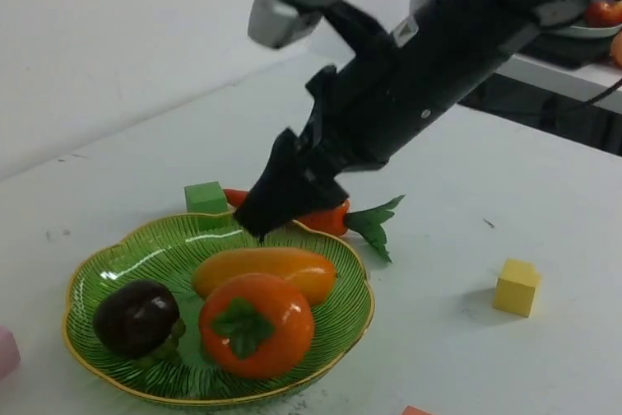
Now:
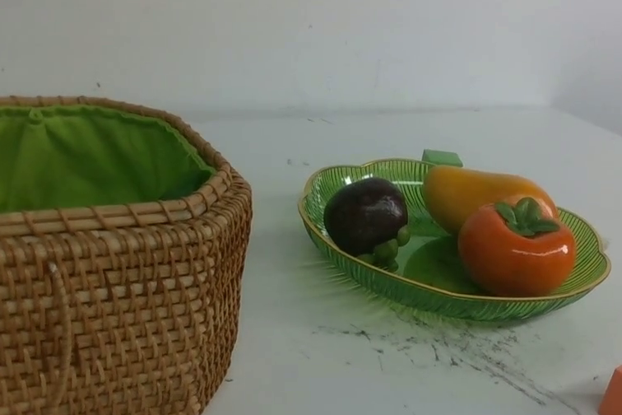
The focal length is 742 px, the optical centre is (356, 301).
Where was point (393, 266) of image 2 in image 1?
[177, 360]
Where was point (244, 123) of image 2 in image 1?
out of view
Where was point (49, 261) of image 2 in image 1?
out of view
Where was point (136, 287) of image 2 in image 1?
out of view
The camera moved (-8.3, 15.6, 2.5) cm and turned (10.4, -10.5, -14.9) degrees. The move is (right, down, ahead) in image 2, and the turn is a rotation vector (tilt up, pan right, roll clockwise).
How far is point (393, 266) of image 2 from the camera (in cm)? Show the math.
In image 1: (177, 360)
Lens distortion: small
With the camera's turn undone = (177, 360) rotated by (-10.4, 10.5, 14.9) degrees = (286, 463)
Parallax in y = 463 − 266 = 197 px
Pixels from centre = 463 − 301 = 162 px
Depth = (focal length × move down − pixels from centre × move ahead) / parallax = (742 × 15.6 − 162 × 2.5) / 197 = (11575.2 − 405) / 197 = 11170.2 / 197 = 56.7 cm
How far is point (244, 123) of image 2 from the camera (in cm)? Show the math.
In image 1: out of view, so can't triangulate
Estimated depth ≈ 83.9 cm
